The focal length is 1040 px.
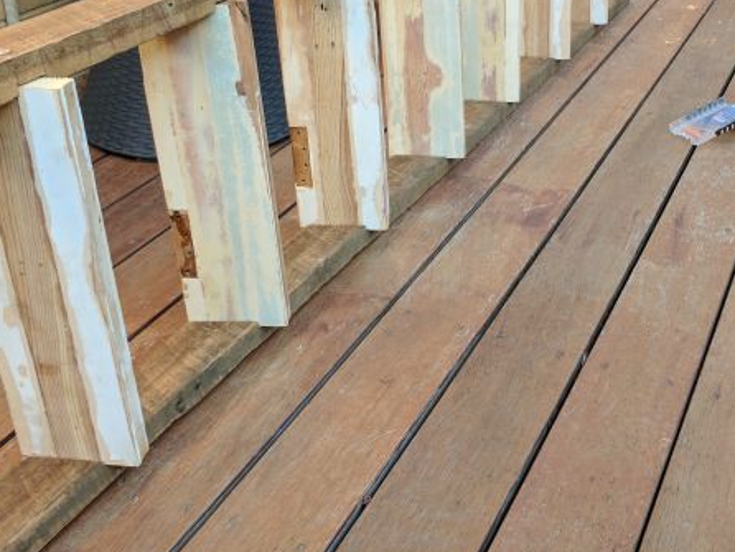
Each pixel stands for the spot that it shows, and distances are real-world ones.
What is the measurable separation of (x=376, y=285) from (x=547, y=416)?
443 mm

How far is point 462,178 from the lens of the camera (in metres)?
2.17

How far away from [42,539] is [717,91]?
1952mm

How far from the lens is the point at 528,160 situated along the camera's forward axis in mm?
2239

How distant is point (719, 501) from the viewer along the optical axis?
1.33 metres

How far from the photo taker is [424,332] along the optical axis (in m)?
1.69

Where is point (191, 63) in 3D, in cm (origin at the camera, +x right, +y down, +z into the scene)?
(-24, -29, 142)

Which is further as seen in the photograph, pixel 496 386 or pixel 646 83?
pixel 646 83

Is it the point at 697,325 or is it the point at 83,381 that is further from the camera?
the point at 697,325

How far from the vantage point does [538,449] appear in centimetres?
144

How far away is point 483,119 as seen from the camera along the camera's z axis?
2.33m

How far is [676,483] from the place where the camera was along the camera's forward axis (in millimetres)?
1367

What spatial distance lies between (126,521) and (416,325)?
1.90 ft

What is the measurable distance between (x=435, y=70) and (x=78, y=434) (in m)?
1.05

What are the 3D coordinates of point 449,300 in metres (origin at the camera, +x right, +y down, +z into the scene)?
(0.14, 0.04, 1.77)

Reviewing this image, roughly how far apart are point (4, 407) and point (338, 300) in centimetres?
56

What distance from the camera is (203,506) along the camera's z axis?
137 cm

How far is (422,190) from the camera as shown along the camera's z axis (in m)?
2.09

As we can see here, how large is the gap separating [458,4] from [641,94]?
69cm

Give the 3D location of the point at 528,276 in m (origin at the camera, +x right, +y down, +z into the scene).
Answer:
(0.28, 0.00, 1.83)

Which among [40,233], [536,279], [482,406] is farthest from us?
[536,279]

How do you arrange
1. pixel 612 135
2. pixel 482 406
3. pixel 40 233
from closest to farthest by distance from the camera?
pixel 40 233 → pixel 482 406 → pixel 612 135

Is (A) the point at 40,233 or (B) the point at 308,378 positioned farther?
(B) the point at 308,378
